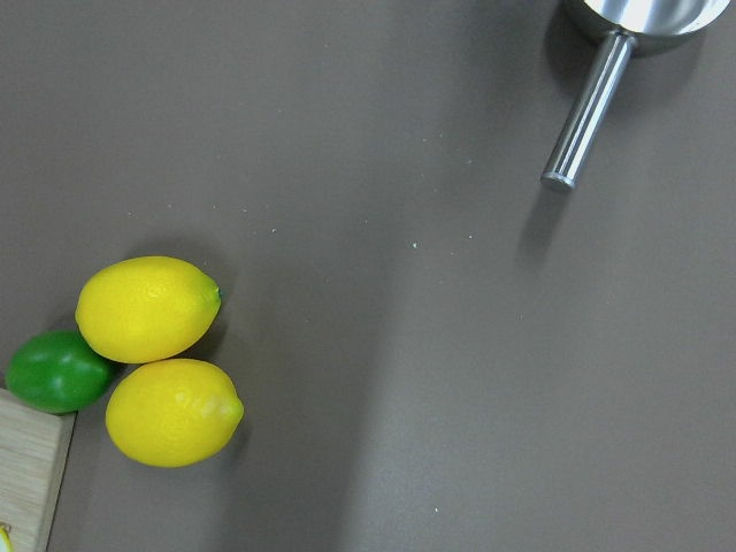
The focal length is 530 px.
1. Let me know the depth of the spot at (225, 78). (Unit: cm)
Around 37.3 cm
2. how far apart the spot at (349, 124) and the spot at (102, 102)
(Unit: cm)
Around 18.1 cm
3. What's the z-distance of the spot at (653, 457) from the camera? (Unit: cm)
Around 33.8 cm
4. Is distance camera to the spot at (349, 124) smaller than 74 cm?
Yes
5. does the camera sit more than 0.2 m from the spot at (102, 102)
Yes
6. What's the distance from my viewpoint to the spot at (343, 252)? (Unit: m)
Around 0.362 m
